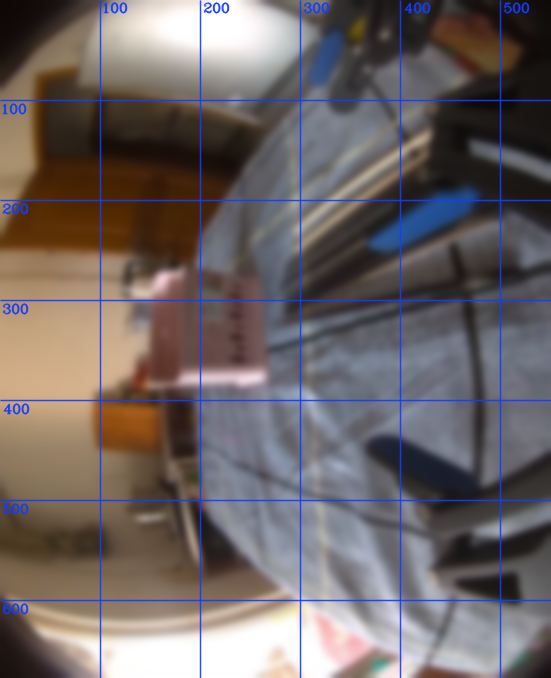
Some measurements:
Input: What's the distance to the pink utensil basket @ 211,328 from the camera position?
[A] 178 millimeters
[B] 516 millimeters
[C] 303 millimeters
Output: C
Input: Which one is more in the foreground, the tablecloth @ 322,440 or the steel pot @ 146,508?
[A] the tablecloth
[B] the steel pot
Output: A
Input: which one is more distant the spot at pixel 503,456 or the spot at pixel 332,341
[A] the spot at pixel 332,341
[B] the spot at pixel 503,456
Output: A
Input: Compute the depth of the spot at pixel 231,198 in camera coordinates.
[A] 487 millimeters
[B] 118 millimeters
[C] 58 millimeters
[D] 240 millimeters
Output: A
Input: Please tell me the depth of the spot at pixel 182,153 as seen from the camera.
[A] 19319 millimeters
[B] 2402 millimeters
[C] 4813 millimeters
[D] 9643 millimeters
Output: B
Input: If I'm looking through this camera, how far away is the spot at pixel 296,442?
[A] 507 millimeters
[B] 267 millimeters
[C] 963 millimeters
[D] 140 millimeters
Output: B
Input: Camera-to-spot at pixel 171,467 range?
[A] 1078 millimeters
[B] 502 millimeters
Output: A
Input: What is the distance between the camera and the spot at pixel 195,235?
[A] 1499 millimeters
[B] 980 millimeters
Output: A
